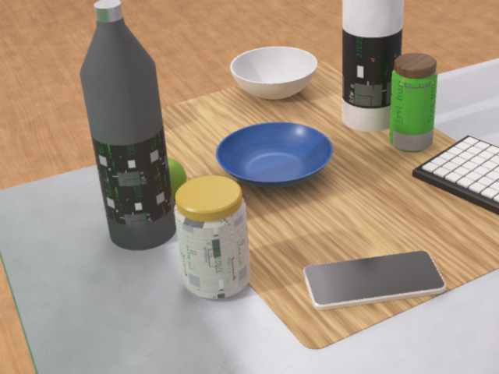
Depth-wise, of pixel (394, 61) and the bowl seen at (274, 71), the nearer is pixel (394, 61).
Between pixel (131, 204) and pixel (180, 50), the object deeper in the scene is pixel (180, 50).
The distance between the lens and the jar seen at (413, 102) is 1.14 metres.
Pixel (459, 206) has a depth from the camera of 1.08 metres.
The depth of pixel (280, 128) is 1.22 metres.
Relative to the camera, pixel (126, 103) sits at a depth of 0.92 metres.
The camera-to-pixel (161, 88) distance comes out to 2.81 metres.
